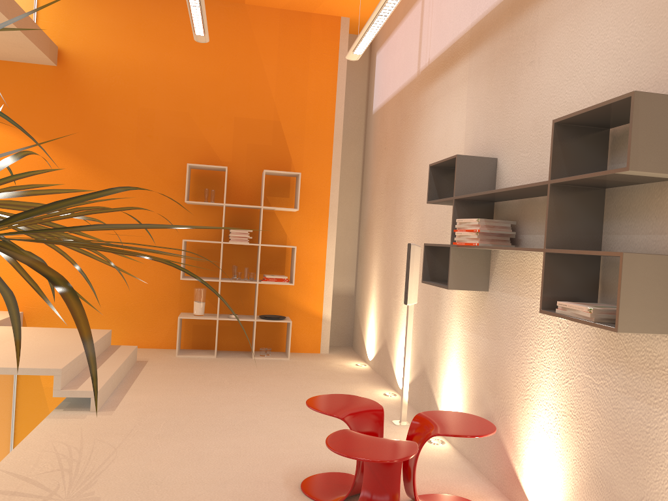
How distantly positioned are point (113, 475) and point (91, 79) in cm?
455

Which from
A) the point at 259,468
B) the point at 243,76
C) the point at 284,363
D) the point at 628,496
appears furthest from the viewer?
the point at 243,76

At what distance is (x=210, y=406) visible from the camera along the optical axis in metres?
4.34

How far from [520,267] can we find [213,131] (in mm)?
4270

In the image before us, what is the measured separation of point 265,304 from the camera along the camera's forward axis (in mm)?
6521

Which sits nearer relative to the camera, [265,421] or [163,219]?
[265,421]

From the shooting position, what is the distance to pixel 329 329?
6.65 meters

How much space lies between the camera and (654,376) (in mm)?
2059

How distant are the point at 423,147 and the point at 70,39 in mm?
3993

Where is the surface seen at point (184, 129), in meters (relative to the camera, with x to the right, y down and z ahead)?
(-1.63, -1.32, 6.32)

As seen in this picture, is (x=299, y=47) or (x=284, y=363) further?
(x=299, y=47)

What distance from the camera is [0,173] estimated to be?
237 inches

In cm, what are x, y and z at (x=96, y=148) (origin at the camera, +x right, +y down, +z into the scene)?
(-253, -109, 617)

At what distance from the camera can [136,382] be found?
4885 millimetres

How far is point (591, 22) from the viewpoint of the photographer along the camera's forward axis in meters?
2.56

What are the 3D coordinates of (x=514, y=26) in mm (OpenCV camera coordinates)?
(1027, -1276, 3295)

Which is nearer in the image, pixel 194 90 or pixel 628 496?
pixel 628 496

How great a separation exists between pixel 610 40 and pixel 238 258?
4.70m

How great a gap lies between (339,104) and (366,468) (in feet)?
15.6

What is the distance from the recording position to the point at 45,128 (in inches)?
239

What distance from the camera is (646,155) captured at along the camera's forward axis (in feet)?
6.20

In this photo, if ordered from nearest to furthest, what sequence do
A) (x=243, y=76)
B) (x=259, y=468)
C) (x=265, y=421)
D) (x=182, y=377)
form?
(x=259, y=468)
(x=265, y=421)
(x=182, y=377)
(x=243, y=76)

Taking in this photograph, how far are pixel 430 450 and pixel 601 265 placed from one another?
1.85m
